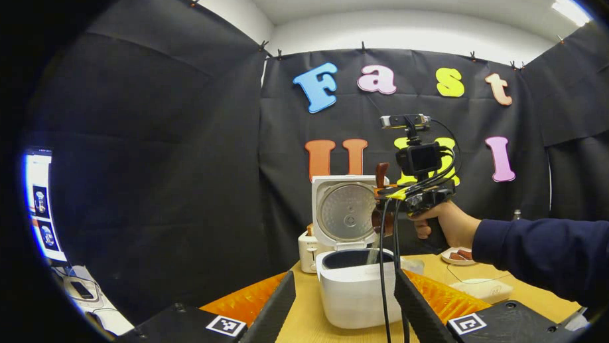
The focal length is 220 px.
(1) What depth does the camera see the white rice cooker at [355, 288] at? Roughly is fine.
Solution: 313 mm.
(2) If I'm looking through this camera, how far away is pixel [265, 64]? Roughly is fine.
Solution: 1197 mm.
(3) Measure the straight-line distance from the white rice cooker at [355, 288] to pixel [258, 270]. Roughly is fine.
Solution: 779 mm.
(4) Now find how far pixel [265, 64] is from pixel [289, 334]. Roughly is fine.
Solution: 1467 mm.
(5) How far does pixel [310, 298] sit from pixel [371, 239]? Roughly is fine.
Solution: 283 mm.
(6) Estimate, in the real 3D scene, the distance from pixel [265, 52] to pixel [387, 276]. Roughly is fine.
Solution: 1388 mm.
